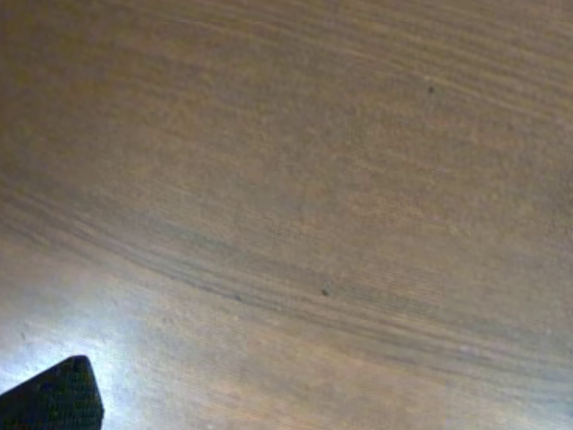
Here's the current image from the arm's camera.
(1) Give the depth of the surface at x=564, y=315 relative to the camera.
Solution: 11.4 inches
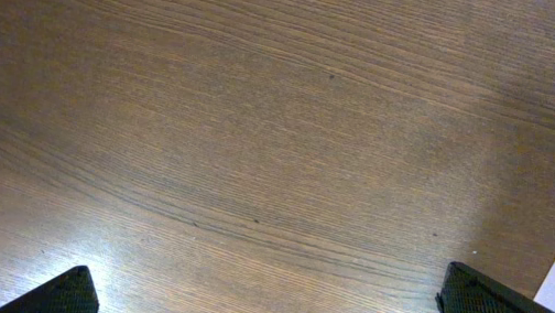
(2) Give the depth of the surface at x=395, y=101 relative to the camera.
Solution: 11.8 inches
